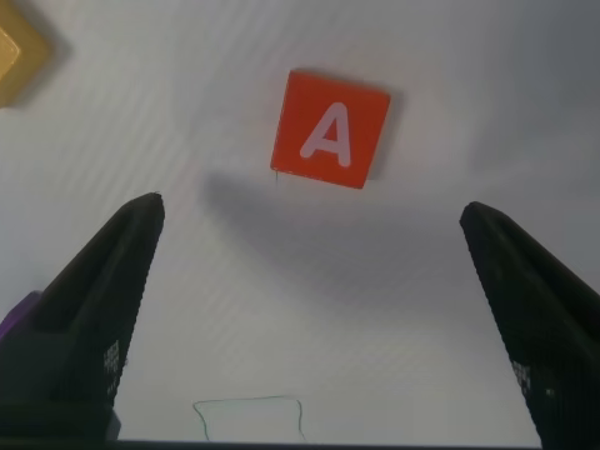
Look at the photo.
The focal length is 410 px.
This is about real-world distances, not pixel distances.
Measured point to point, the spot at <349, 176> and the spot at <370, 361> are 9.0 centimeters apart.
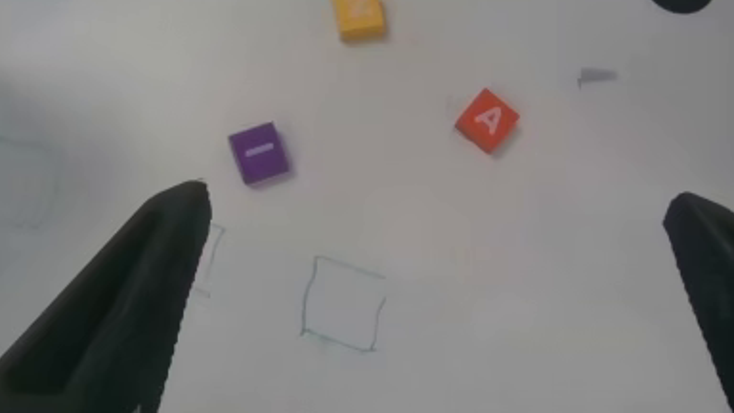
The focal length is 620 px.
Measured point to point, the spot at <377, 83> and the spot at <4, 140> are 23.8 centimeters apart.
